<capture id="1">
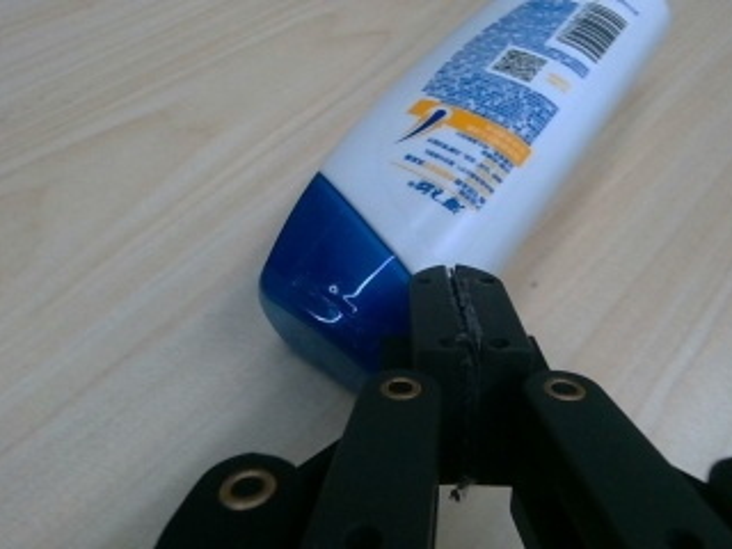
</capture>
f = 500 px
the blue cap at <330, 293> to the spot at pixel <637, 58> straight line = 13 centimetres
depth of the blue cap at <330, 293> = 12 centimetres
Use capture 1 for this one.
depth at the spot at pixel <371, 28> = 20 centimetres
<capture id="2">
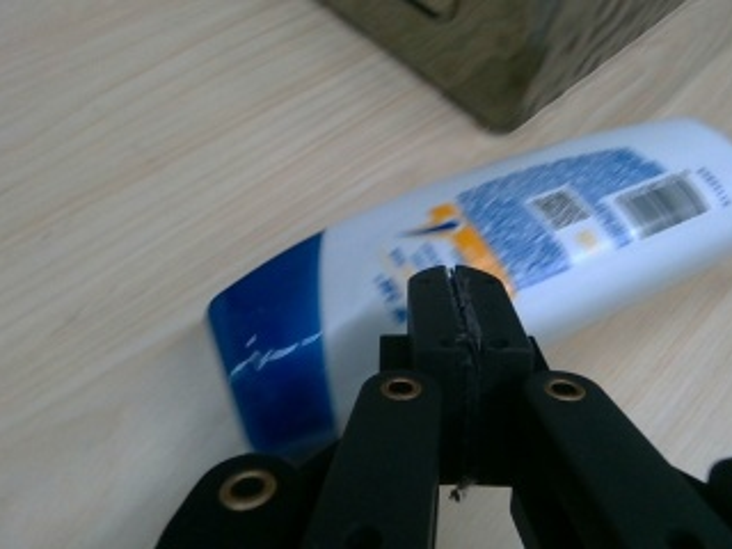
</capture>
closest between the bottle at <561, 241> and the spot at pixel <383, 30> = the bottle at <561, 241>
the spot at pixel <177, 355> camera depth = 15 centimetres
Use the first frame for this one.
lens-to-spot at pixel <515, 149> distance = 13 centimetres
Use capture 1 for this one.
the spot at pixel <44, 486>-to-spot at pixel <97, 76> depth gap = 6 centimetres
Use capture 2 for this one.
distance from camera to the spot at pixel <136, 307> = 16 centimetres
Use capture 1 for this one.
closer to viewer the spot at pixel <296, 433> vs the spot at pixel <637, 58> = the spot at pixel <296, 433>
